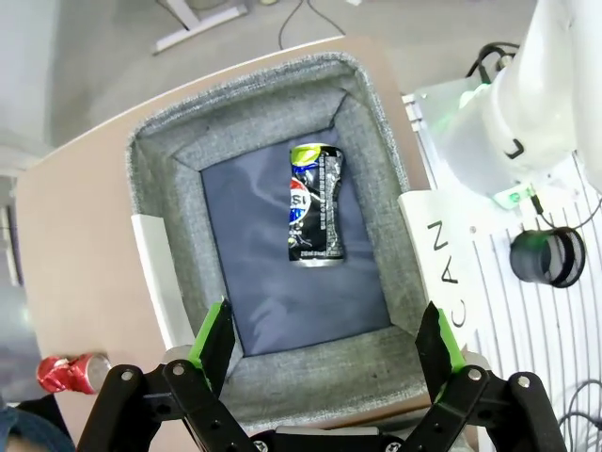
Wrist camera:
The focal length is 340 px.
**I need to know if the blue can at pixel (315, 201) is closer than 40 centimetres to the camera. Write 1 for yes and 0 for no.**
1

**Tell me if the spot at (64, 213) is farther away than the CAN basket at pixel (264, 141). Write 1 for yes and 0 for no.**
1

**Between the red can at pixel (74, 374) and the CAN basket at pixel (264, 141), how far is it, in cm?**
37.7

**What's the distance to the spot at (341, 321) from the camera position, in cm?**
33.4

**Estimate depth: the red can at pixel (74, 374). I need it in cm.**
34.4

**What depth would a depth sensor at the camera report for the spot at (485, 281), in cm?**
45.4

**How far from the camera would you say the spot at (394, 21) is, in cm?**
124.6

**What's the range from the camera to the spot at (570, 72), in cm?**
18.8

